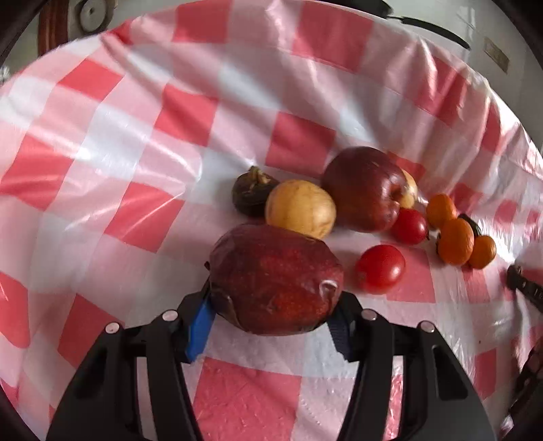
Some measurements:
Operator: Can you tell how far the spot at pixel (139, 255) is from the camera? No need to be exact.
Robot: ~5 inches
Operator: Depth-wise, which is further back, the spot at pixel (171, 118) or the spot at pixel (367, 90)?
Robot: the spot at pixel (171, 118)
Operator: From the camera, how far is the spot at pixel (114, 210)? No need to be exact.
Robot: ~5 inches
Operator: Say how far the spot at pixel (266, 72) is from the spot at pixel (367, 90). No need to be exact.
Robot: ~3 inches
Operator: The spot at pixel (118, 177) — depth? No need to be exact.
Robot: ~5 inches
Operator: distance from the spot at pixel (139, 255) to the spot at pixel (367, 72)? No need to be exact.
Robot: ~9 inches
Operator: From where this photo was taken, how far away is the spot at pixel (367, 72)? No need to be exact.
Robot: ~5 inches
